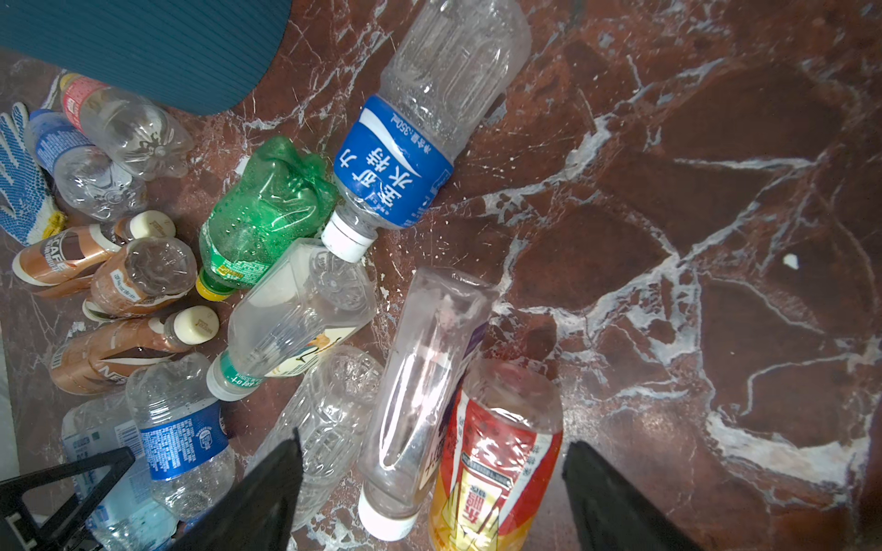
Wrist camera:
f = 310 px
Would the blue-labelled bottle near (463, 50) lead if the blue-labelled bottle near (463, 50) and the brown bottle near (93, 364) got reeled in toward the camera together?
Yes.
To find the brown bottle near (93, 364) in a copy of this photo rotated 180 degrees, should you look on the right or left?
Right.
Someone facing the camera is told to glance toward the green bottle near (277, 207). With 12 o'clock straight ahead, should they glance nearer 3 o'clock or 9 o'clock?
3 o'clock.
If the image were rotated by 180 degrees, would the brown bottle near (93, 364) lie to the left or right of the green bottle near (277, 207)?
Right.
